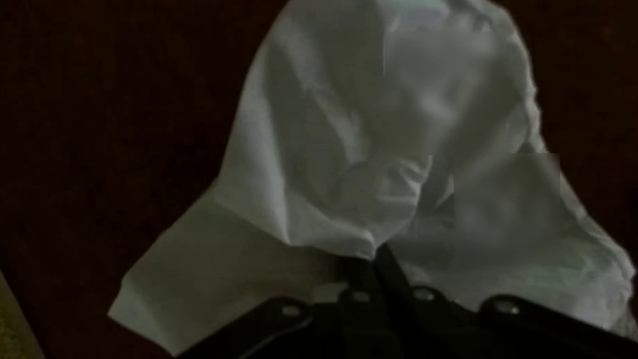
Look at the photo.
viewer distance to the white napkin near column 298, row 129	144 mm
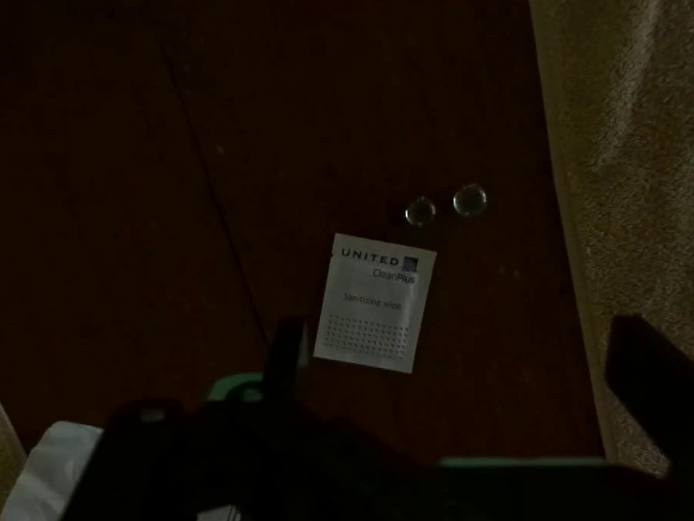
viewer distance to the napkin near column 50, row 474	346 mm
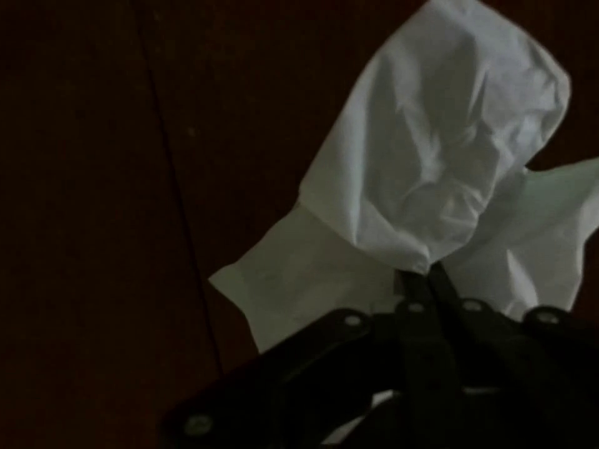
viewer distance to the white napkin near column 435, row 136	140 mm
